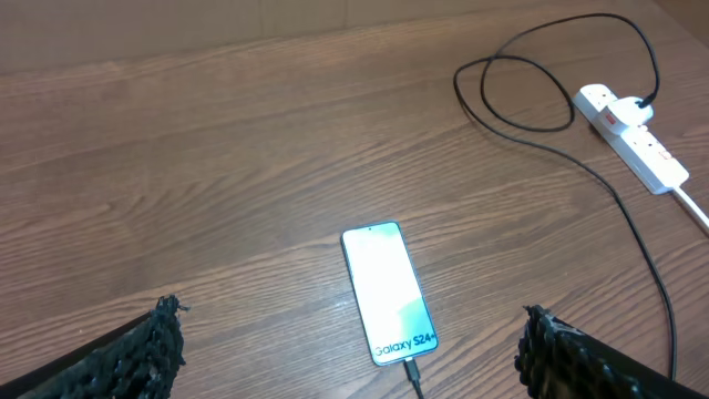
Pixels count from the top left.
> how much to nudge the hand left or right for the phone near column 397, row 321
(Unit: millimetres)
Looks like 46 millimetres to the right.
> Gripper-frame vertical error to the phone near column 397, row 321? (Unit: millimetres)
It's 225 millimetres down in the gripper's frame.
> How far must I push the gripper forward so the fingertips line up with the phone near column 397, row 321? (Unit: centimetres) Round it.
23 centimetres along the approach axis.
